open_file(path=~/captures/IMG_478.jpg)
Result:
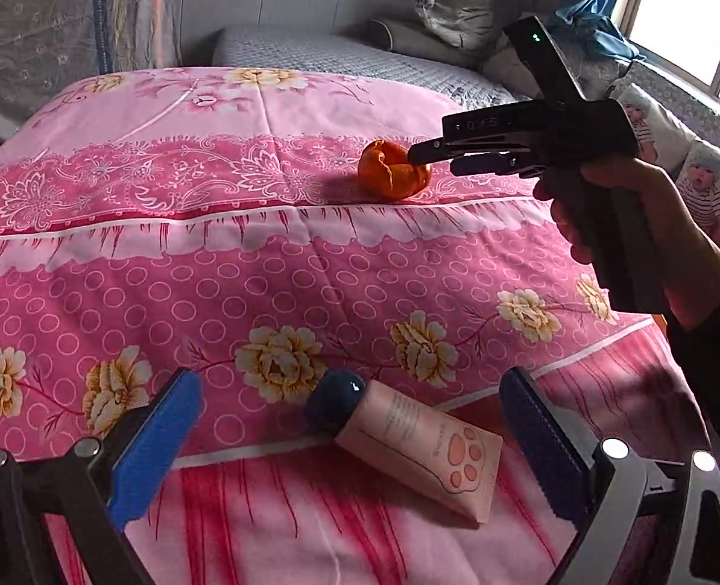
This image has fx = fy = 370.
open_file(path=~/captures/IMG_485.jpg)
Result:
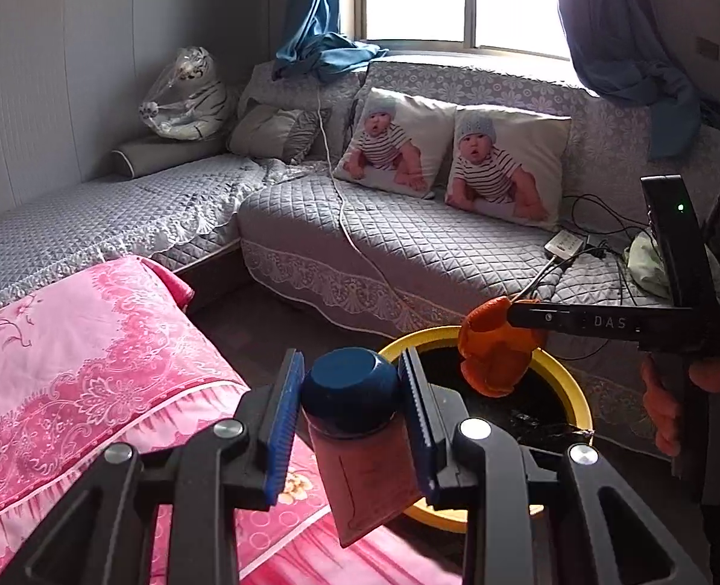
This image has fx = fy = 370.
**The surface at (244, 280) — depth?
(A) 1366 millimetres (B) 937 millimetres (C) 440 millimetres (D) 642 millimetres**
A

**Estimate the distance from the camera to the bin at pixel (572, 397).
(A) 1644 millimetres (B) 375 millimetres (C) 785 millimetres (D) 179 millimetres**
B

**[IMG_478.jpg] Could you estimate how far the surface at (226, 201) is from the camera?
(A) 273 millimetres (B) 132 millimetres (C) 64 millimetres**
A

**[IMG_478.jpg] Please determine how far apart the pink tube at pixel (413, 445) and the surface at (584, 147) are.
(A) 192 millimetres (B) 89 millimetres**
A

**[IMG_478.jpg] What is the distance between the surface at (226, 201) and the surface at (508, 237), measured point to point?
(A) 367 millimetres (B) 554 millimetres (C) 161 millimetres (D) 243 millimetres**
D

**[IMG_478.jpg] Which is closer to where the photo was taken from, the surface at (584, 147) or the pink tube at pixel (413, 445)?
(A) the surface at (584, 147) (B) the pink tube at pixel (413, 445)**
B

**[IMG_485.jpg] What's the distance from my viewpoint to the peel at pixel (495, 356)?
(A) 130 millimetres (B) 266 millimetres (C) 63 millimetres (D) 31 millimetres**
B

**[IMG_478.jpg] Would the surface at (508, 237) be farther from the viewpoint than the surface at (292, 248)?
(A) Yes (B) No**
A

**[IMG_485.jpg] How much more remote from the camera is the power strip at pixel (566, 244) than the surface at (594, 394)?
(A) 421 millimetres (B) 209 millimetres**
B

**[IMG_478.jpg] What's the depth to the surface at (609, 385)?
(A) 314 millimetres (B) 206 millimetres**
B

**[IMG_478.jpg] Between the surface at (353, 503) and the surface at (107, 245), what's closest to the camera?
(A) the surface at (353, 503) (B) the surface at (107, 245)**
A

